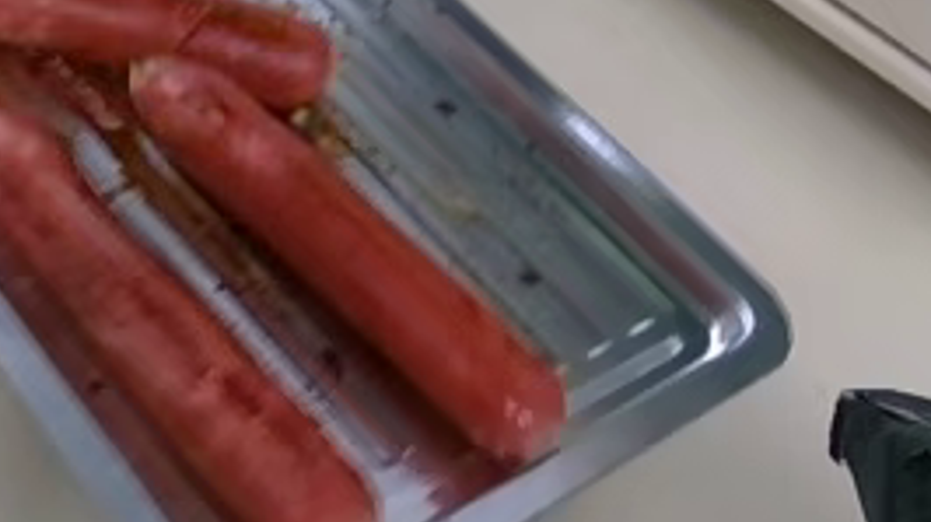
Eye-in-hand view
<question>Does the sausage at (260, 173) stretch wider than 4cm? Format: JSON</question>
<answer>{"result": false}</answer>
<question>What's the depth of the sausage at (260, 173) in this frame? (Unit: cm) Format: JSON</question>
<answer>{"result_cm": 23}</answer>
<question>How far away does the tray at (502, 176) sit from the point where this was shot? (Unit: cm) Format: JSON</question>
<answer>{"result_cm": 27}</answer>
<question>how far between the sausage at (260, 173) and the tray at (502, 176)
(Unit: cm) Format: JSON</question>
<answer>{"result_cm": 5}</answer>
